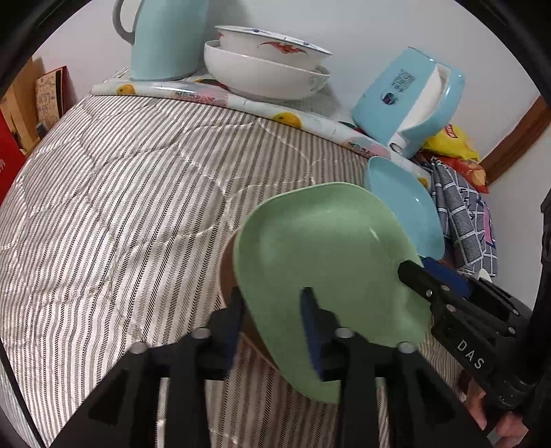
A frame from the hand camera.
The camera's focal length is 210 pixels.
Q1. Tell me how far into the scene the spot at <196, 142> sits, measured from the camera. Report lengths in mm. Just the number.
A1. 201

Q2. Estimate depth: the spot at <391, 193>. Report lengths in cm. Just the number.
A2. 25.7

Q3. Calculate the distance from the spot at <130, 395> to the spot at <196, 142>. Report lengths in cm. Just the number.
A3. 22.5

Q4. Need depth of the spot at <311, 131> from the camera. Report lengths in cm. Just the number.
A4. 25.3

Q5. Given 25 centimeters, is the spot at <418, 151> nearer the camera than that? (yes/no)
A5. no

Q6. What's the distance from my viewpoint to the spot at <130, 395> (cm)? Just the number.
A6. 4.1

